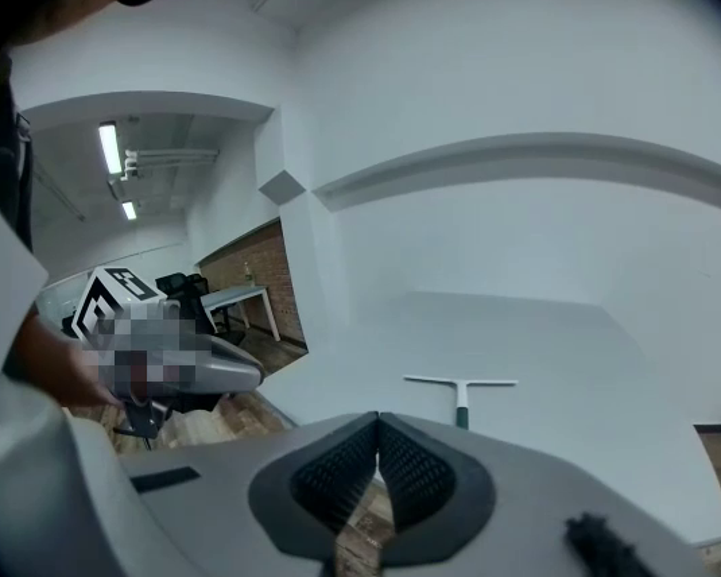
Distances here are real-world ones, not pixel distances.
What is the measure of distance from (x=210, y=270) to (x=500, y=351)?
17.558 ft

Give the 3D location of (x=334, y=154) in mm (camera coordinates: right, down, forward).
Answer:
(-173, -852, 1197)

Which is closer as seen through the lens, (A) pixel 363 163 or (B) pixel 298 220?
(A) pixel 363 163

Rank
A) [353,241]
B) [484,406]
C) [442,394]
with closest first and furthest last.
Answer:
[484,406] → [442,394] → [353,241]

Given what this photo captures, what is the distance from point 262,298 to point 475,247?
105.82 inches

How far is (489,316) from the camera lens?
71.0cm

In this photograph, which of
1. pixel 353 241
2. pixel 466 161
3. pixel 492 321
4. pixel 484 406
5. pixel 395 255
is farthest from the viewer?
pixel 353 241

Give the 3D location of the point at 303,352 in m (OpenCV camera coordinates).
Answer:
(-0.676, 0.742, 2.294)

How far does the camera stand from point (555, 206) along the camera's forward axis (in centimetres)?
66.8

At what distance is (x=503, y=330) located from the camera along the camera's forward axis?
0.58 metres

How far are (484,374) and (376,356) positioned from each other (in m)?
0.29

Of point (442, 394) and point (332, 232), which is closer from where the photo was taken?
point (442, 394)

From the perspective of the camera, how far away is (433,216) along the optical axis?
1.06 meters

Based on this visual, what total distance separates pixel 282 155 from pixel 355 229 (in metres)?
0.71

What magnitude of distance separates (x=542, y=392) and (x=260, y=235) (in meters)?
2.78

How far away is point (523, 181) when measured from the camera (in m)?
0.74

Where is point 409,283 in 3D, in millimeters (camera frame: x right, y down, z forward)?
(305, -32, 1263)

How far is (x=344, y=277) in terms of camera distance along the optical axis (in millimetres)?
1606

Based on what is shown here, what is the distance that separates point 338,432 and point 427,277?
3.838 feet

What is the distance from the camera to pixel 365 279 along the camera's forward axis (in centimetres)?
147.8

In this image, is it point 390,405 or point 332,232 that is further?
point 332,232

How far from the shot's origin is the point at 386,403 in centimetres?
37.0

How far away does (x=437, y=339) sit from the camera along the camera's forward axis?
1.989 feet
